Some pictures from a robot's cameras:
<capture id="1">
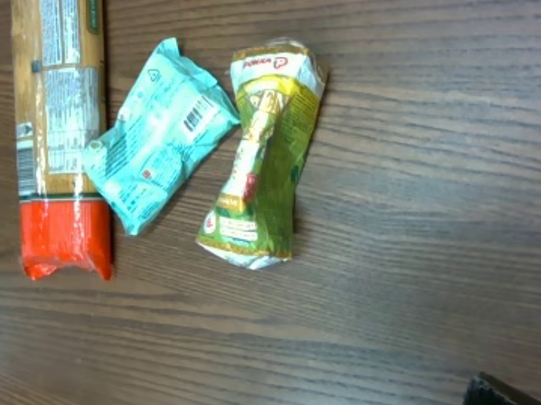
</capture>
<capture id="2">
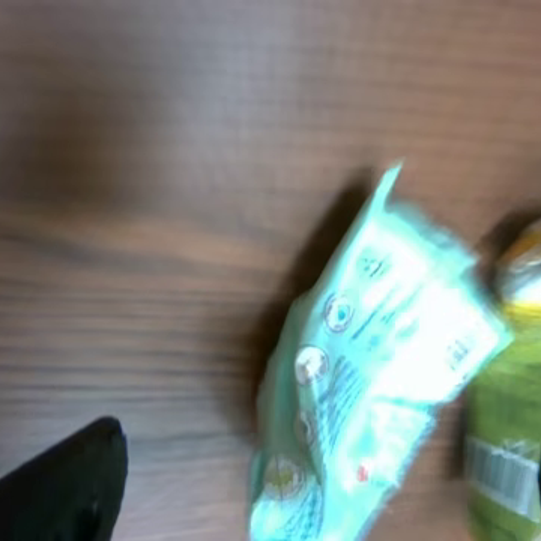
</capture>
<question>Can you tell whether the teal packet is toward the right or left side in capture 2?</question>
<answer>right</answer>
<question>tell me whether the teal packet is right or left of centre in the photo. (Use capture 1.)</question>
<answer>left</answer>
